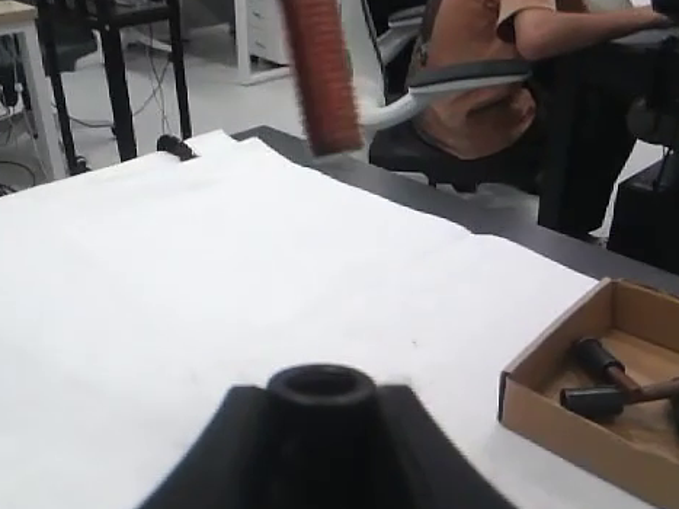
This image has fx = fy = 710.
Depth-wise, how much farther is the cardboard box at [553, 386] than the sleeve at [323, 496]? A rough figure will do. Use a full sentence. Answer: Depth-wise, the cardboard box at [553, 386] exceeds the sleeve at [323, 496] by 381 mm.
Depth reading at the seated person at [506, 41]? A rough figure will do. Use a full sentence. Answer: From the lens, the seated person at [506, 41] is about 1500 mm away.
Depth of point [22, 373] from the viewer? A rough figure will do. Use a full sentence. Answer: Along the camera's viewing axis, point [22, 373] is 503 mm out.
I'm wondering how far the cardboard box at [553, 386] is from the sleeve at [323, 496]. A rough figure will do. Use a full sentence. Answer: Measured in 3D, the distance from the sleeve at [323, 496] to the cardboard box at [553, 386] is 411 mm.
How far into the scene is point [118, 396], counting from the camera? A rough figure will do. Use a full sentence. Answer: Seen from the camera, point [118, 396] lies at a depth of 481 mm.
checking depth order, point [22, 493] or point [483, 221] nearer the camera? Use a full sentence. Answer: Between point [22, 493] and point [483, 221], the one closer to the camera is point [22, 493].
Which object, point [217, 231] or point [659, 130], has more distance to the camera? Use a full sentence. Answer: Looking at point [217, 231] and point [659, 130], the one further back is point [659, 130].
